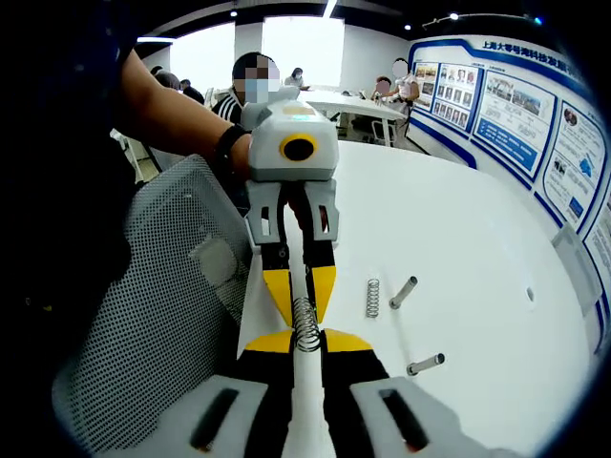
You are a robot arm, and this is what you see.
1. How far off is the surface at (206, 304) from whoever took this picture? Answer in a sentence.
From where the picture was taken, the surface at (206, 304) is about 20.6 cm away.
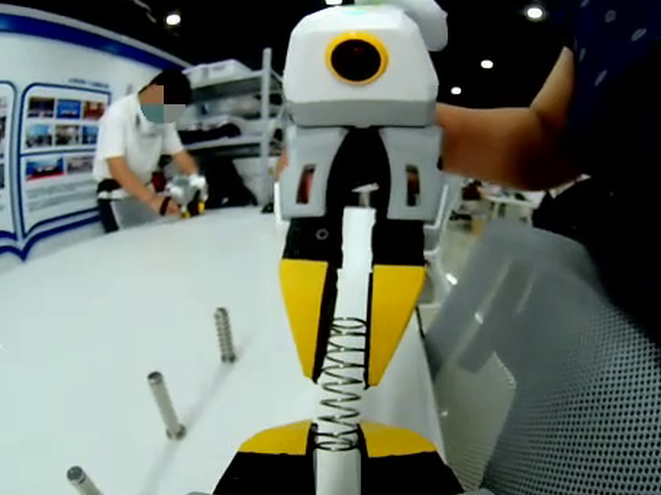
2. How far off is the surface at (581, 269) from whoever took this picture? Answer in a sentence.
From where the picture was taken, the surface at (581, 269) is about 16.6 cm away.
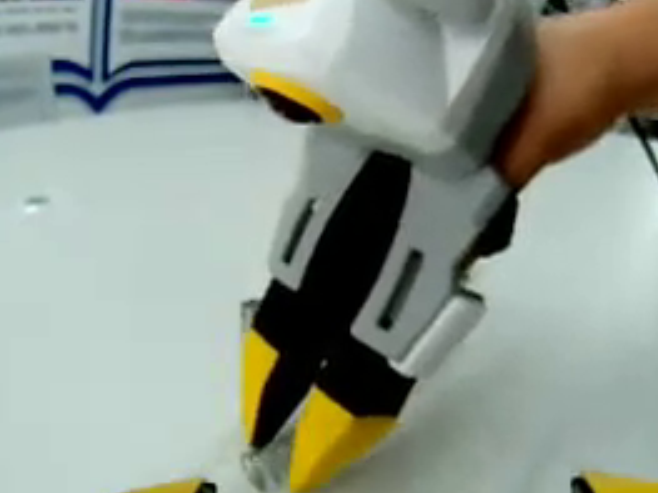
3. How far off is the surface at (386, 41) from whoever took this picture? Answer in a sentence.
From where the picture was taken, the surface at (386, 41) is about 11.5 cm away.
